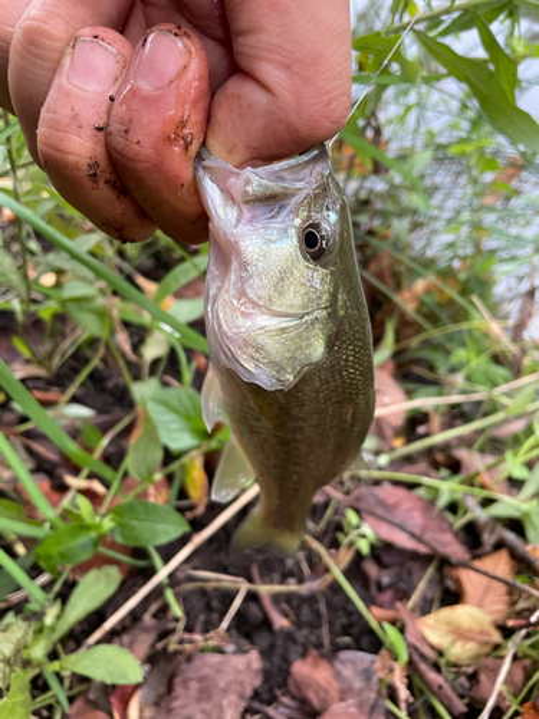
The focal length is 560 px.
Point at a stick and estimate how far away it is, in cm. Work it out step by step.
Pixel: (173, 564)
Edge pixels: (81, 647), (258, 485)
Size in the image = sqrt((258 - 81)^2 + (647 - 485)^2) = 240 px
Actual size ≈ 10.0 cm
Depth = focal length * actual size / size in the image = 560 * 10.0 / 240 = 23.3 cm
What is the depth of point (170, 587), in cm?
22.5
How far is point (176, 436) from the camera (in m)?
0.213
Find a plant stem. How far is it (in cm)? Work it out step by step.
Pixel: (437, 485)
Edge pixels: (347, 473), (523, 502)
Size in the image = sqrt((523 - 347)^2 + (502 - 473)^2) = 178 px
Actual size ≈ 8.6 cm
Depth = focal length * actual size / size in the image = 560 * 8.6 / 178 = 27.1 cm
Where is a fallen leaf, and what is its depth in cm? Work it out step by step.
Pixel: (407, 518)
Edge pixels: (354, 491), (469, 555)
Size in the image = sqrt((469 - 354)^2 + (555 - 491)^2) = 132 px
Actual size ≈ 6.1 cm
Depth = focal length * actual size / size in the image = 560 * 6.1 / 132 = 25.9 cm
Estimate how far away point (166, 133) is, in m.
0.137
